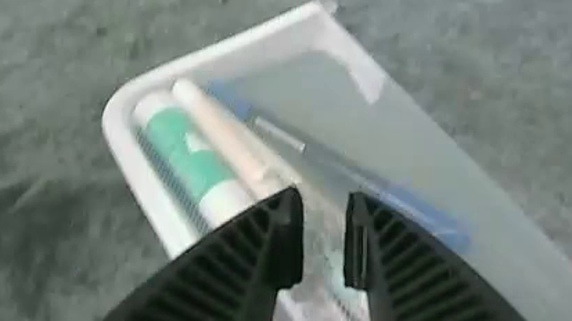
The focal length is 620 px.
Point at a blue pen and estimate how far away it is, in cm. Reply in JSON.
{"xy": [443, 226], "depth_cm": 26.7}
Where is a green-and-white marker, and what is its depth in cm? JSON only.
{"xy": [222, 198], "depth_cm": 23.8}
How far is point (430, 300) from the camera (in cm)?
9.5
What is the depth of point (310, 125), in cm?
30.0
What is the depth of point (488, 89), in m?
0.326
